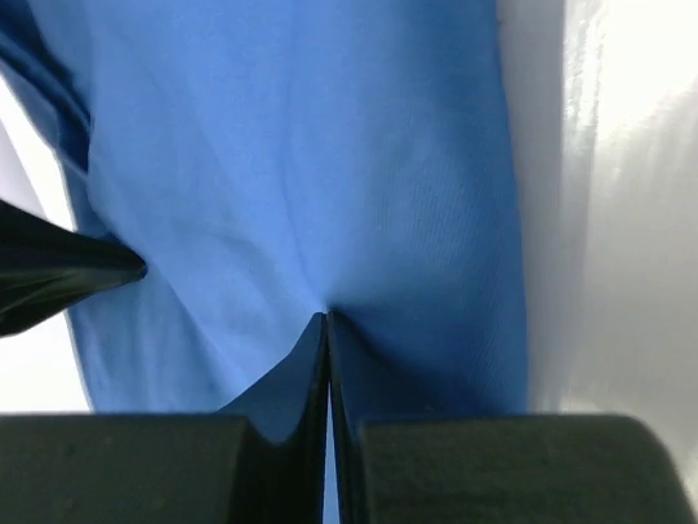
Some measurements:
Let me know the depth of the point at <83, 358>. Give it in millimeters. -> 297
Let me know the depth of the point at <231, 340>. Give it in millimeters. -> 185
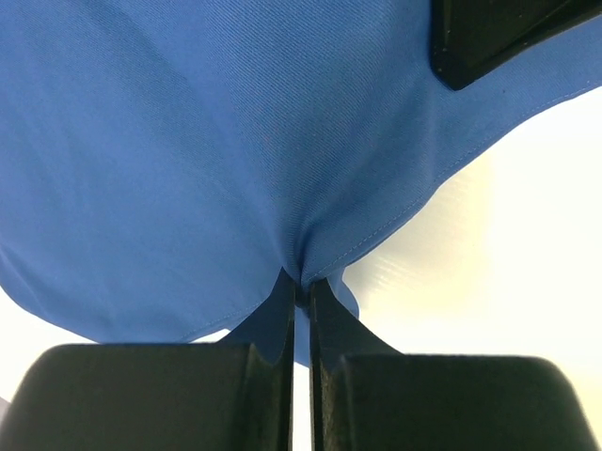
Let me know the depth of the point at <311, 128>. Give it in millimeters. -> 112
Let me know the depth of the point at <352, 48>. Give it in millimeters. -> 101
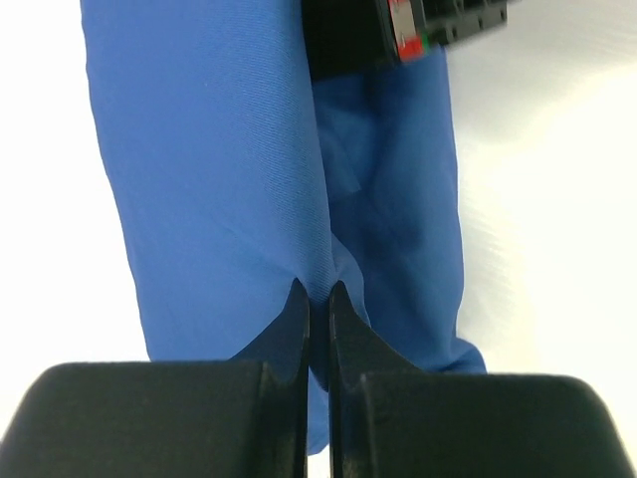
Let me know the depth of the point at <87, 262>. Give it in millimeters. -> 367
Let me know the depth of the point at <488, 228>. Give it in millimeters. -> 218
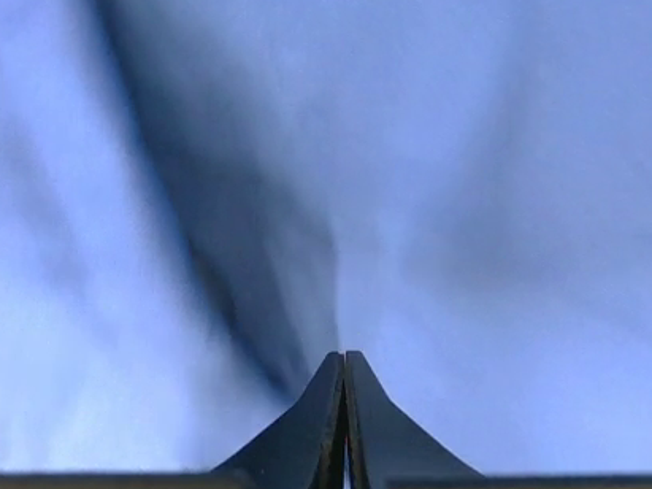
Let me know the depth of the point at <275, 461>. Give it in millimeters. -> 82
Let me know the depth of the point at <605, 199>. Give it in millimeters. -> 150
